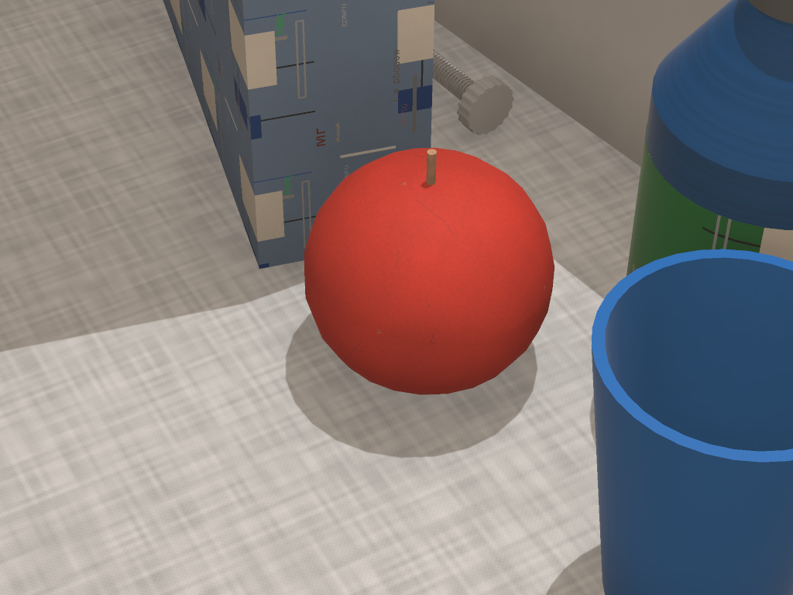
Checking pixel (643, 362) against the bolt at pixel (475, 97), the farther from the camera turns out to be the bolt at pixel (475, 97).
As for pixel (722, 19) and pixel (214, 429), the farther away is pixel (214, 429).
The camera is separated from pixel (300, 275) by 525 mm.
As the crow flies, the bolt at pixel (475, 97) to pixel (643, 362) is 170 mm.
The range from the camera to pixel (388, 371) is 461 mm.
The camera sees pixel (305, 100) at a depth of 488 mm.
